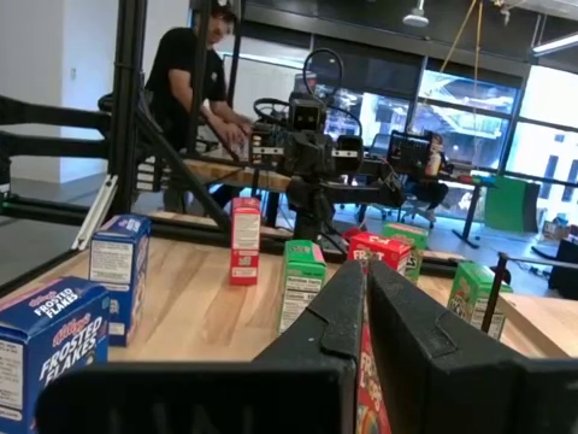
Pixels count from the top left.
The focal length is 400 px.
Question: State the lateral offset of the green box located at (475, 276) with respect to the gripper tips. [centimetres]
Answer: Right 15.0cm.

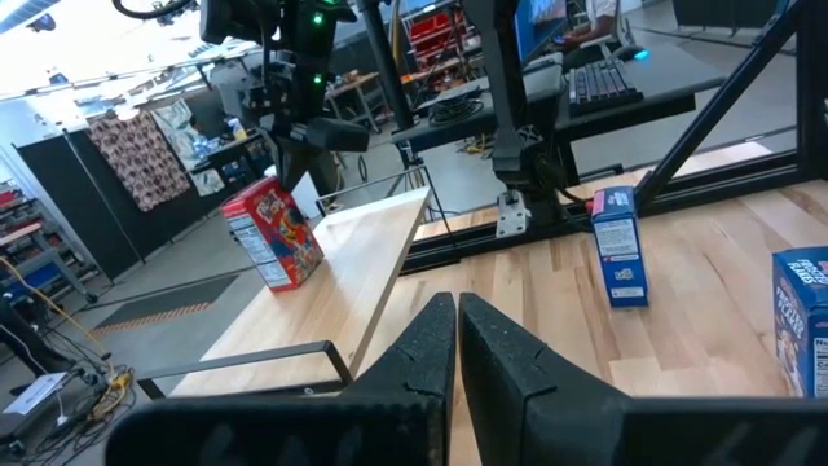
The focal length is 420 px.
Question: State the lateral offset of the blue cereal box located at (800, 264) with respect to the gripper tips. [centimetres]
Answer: Right 25.3cm.

